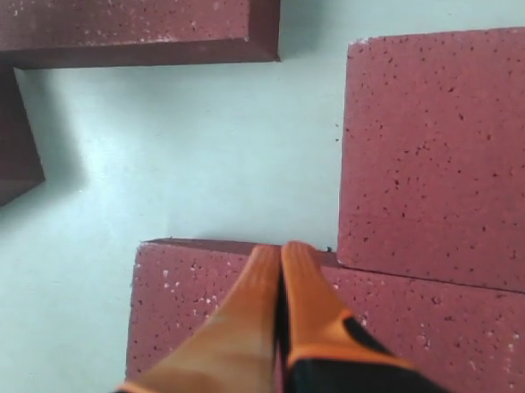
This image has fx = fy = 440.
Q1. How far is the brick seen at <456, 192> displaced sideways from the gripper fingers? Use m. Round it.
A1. right by 0.08 m

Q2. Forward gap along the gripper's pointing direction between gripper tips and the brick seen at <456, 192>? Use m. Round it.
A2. roughly 0.08 m

